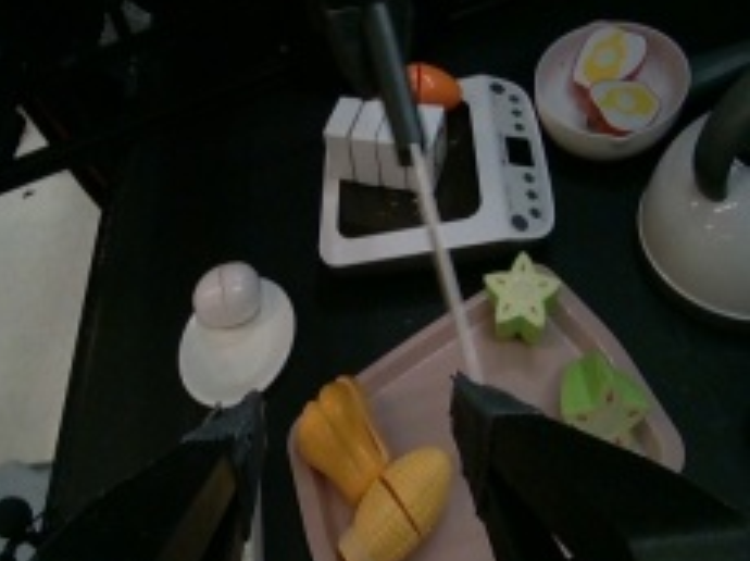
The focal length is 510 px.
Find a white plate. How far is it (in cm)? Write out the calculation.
Location: (216, 363)
Edges: (184, 377), (293, 317)
Size in pixels = √((293 - 184)² + (377 - 317)²) = 124 px
Real size ≈ 9.1 cm
Depth = focal length × real size / size in pixels = 510 × 9.1 / 124 = 37.4 cm
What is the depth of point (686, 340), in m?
0.330
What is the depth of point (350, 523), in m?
0.321
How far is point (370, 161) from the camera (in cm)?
39.3
